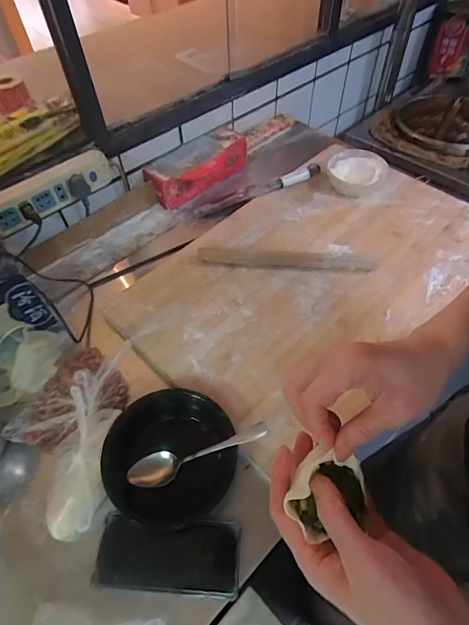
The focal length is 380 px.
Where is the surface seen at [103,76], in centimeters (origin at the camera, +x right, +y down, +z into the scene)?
(-49.3, -88.8, 143.2)

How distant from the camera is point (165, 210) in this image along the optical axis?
31.29 inches

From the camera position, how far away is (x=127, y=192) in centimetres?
74.2

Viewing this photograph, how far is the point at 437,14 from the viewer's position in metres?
1.172

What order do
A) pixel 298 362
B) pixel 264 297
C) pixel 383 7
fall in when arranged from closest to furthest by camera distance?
pixel 298 362 < pixel 264 297 < pixel 383 7

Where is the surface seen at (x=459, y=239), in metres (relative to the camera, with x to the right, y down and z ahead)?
(0.423, -0.138, 0.717)

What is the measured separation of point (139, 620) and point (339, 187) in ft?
2.460

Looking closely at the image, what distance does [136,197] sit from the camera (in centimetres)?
75.5

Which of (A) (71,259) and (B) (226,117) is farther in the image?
(B) (226,117)

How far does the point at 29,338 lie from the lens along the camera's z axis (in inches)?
23.68

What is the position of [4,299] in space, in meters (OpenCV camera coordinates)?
(-0.336, -0.019, 0.556)

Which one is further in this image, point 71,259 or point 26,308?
point 71,259

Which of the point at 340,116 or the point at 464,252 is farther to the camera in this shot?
the point at 340,116

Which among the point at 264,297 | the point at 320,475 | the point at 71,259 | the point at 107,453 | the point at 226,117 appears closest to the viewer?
the point at 320,475

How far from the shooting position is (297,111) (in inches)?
40.25

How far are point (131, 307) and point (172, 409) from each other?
0.199 meters

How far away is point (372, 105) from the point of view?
3.937 ft

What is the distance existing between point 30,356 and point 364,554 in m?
0.502

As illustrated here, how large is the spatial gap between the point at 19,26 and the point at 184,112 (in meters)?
1.344

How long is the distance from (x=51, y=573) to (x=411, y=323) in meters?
0.602

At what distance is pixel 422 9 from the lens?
1.100 metres

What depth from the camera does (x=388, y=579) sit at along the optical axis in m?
0.214

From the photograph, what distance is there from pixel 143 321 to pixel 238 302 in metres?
0.160
